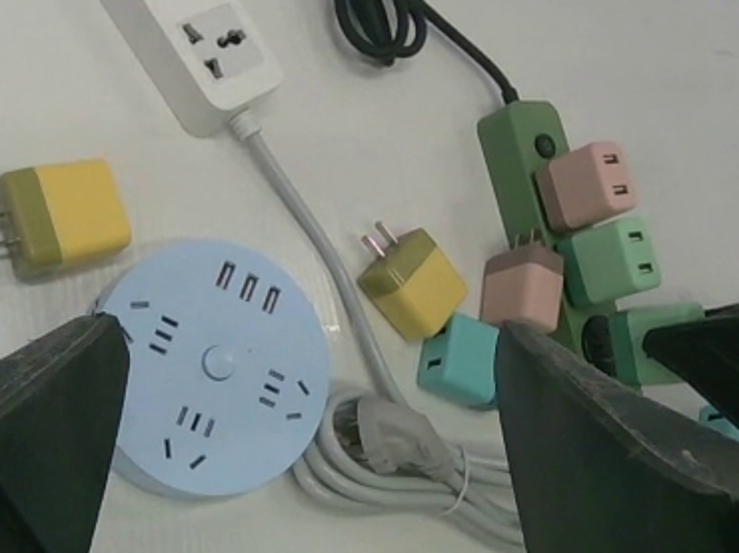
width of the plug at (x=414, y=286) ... 6 cm
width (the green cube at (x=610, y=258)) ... 5 cm
